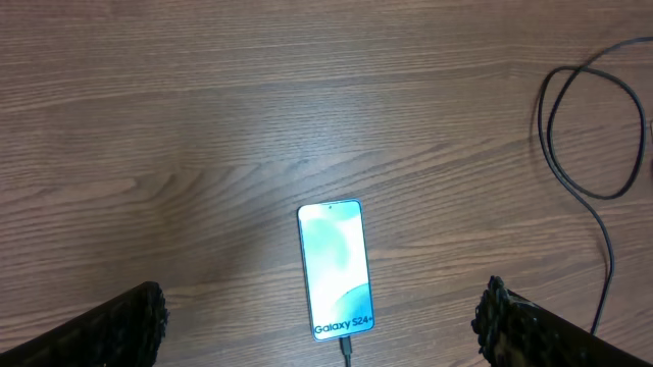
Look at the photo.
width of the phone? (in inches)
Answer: 2.9 in.
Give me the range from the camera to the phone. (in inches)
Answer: 15.4 in.
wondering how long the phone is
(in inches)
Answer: 6.2 in.
